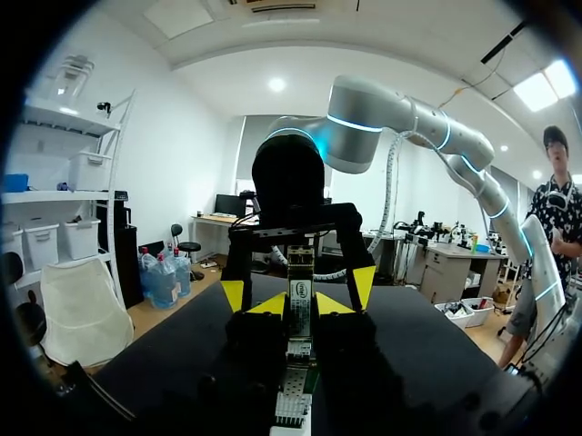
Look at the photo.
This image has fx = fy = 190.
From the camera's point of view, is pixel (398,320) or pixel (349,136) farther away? pixel (398,320)
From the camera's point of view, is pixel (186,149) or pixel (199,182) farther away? pixel (199,182)
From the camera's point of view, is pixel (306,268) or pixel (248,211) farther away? pixel (248,211)
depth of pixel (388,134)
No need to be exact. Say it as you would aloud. two hundred seventy-three centimetres
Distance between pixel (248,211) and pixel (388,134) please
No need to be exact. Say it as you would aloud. two hundred sixty-eight centimetres
